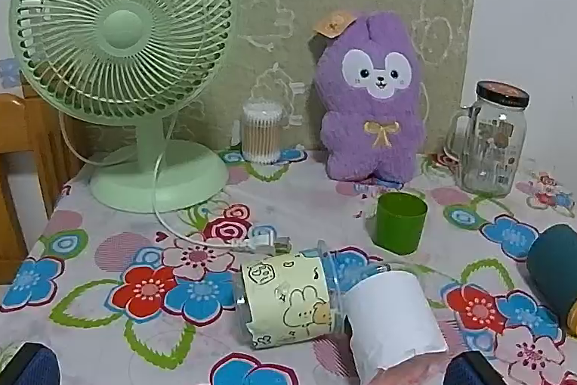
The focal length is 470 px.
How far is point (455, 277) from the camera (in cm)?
41.8
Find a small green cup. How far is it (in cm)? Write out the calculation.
Pixel: (401, 213)
Endpoints: (375, 218), (423, 227)
Apparent span = √((423 - 375)² + (227 - 218)²) = 49 px
True span ≈ 4.9 cm
Depth = focal length × true span / apparent span = 470 × 4.9 / 49 = 47.0 cm
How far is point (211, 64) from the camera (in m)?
0.441
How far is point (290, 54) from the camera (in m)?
0.606
